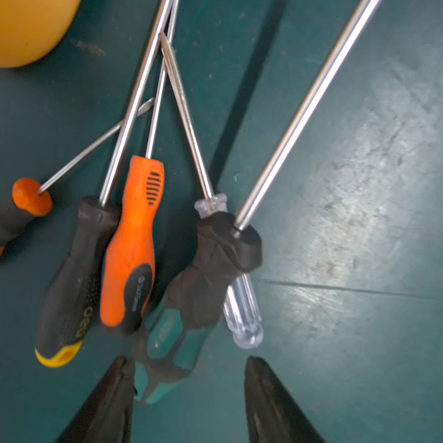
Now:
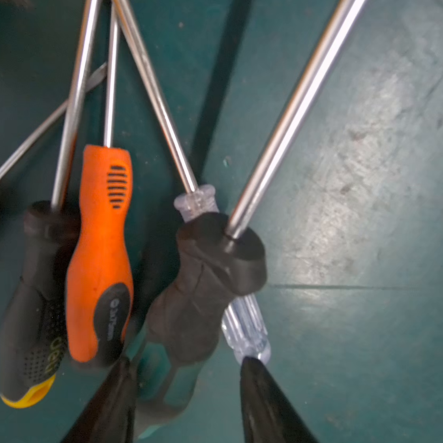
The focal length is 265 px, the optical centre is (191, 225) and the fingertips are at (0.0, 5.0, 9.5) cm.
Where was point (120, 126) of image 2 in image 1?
[158, 144]
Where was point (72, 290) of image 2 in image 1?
[109, 265]
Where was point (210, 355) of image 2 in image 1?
[214, 325]
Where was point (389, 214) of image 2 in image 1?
[362, 229]
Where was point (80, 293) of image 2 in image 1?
[116, 268]
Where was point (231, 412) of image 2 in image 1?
[232, 403]
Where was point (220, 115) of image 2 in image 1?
[234, 142]
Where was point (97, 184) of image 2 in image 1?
[138, 185]
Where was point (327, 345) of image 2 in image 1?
[311, 338]
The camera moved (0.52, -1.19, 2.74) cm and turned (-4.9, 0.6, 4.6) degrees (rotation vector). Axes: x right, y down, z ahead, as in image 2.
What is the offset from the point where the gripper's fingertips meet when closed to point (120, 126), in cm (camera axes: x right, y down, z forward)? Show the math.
Same point in image 1: (158, 144)
Lens distortion: small
With the camera's turn undone = (158, 144) rotated by (4.9, -0.6, -4.6) degrees = (147, 122)
Parallax in x = 147 − 120 = 27 px
Pixels from centre = 147 − 191 = -44 px
Depth = (focal length × move right − pixels from centre × move ahead) ÷ parallax = (265 × 0.52 − (-44) × 2.74) ÷ 27 = (137.8 − (-120.56)) ÷ 27 = 258.36 ÷ 27 = 9.6 cm
Right of the camera ≈ -2.6 cm
Down from the camera ≈ -3.3 cm
Offset = (right, down, depth) − fingertips = (-2.6, -3.3, 9.6) − (0.0, 5.0, 9.5) = (-2.6, -8.3, 0.1) cm
Between the fingers? no
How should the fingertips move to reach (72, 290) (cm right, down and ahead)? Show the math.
Same point in image 1: (109, 265)
Lens distortion: small
With the camera's turn undone = (109, 265) rotated by (4.9, -0.6, -4.6) degrees = (109, 249)
Parallax in y = 249 − 290 = -41 px
Pixels from centre = 249 − 225 = 24 px
Depth = (focal length × move down − pixels from centre × move ahead) ÷ parallax = (265 × (-1.19) − 24 × 2.74) ÷ (-41) = (-315.35 − 65.76) ÷ (-41) = -381.11 ÷ (-41) = 9.3 cm
Right of the camera ≈ -4.2 cm
Down from the camera ≈ 2.1 cm
Offset = (right, down, depth) − fingertips = (-4.2, 2.1, 9.3) − (0.0, 5.0, 9.5) = (-4.2, -2.9, -0.2) cm
Between the fingers? no
